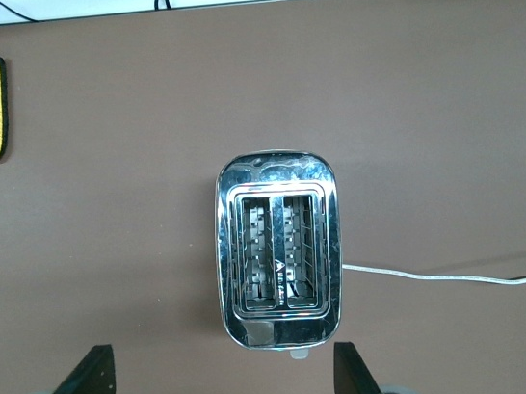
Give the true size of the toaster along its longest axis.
about 24.4 cm
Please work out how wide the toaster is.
about 15.2 cm
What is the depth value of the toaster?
about 45.9 cm
